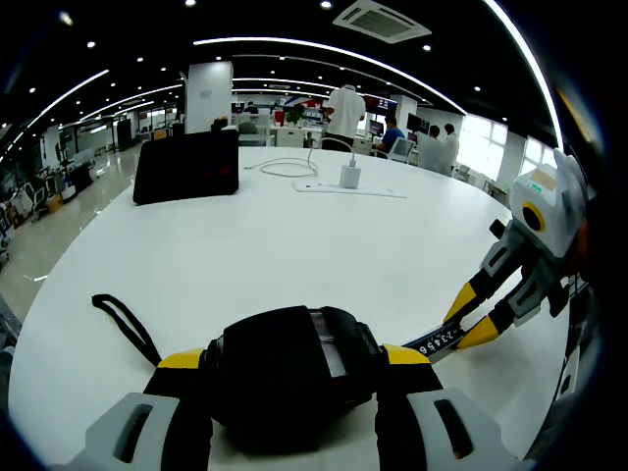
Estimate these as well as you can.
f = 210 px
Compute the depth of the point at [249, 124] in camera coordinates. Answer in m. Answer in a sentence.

From the lens, the point at [249, 124] is about 2.529 meters away.

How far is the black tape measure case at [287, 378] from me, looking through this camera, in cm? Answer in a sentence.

From the viewpoint of this photo, the black tape measure case at [287, 378] is 5.5 centimeters away.

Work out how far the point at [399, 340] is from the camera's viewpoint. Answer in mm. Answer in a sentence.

The point at [399, 340] lies at roughly 157 millimeters from the camera.

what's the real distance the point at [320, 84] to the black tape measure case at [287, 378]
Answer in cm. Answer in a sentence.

The point at [320, 84] and the black tape measure case at [287, 378] are 694.9 centimeters apart.

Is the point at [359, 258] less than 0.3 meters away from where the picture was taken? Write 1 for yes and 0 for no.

1

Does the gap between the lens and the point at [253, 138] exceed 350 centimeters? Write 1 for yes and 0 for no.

0

